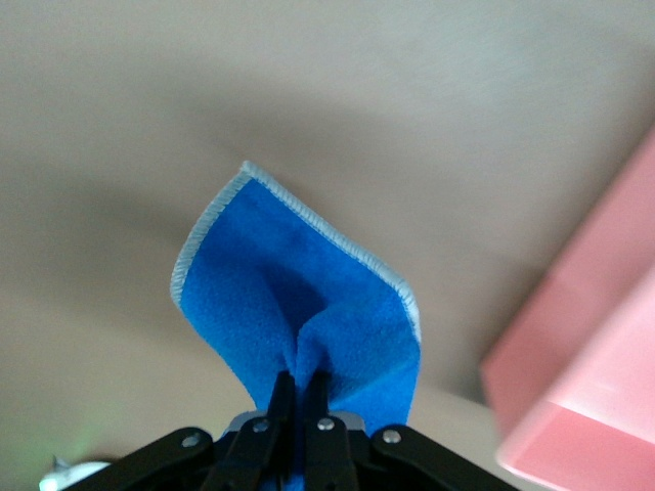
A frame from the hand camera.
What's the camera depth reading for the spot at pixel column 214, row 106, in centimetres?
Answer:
I'd say 31.5 centimetres.
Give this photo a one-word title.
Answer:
Grasped
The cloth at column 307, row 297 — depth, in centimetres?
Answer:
About 26.5 centimetres from the camera.
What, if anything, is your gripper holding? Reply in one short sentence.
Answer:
My gripper is holding a blue cloth with a light blue stitched edge.
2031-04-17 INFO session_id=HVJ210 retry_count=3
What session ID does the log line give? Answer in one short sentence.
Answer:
The session ID is HVJ210.
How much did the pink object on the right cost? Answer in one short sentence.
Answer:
I can't tell what the pink object cost from a photo.
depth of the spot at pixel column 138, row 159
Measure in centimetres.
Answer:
It's roughly 33.8 centimetres from the lens.
